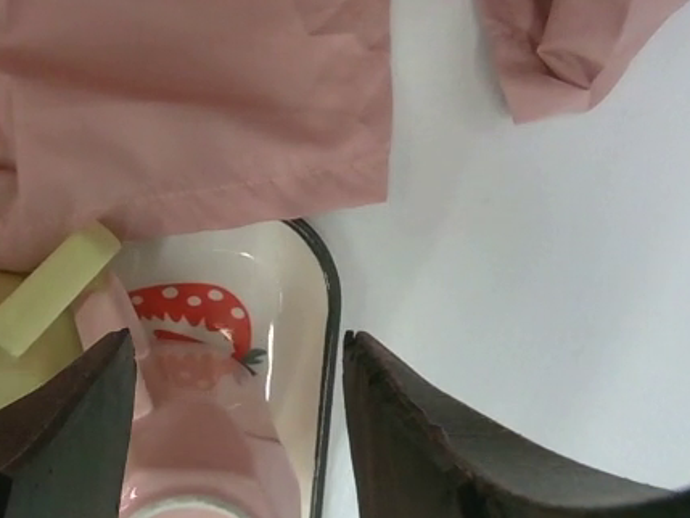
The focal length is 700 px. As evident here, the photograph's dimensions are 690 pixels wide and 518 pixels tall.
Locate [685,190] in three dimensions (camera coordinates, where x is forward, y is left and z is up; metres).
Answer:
(0.344, -0.155, 0.031)

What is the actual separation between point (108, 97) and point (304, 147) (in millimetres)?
77

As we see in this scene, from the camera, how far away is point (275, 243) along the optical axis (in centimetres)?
28.3

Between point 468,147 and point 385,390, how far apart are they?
221mm

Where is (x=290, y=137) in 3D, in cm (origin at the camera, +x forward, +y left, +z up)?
(27.2, 2.2, 4.7)

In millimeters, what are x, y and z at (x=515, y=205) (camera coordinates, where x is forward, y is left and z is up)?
(322, -74, 24)

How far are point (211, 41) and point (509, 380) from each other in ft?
0.651

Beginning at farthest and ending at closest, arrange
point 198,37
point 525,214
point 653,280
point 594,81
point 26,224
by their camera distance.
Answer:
point 653,280 > point 525,214 > point 594,81 > point 198,37 > point 26,224

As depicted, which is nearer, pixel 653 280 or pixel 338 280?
pixel 338 280

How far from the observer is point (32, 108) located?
0.798ft

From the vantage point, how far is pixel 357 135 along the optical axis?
28.2cm

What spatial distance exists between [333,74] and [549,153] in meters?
0.106

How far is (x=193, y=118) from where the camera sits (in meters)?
0.261

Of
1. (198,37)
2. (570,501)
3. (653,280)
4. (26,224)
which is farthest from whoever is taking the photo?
(653,280)

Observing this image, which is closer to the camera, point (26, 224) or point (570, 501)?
point (570, 501)

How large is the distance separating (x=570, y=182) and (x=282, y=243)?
136 millimetres

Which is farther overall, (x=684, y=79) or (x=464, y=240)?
(x=684, y=79)

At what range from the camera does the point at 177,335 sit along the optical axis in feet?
0.928

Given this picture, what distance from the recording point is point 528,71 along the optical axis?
0.302 m

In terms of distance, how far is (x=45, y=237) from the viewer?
248 millimetres

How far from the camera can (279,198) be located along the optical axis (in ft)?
0.894

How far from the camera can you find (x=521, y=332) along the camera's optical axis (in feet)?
1.078

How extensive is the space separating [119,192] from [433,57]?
5.71 inches
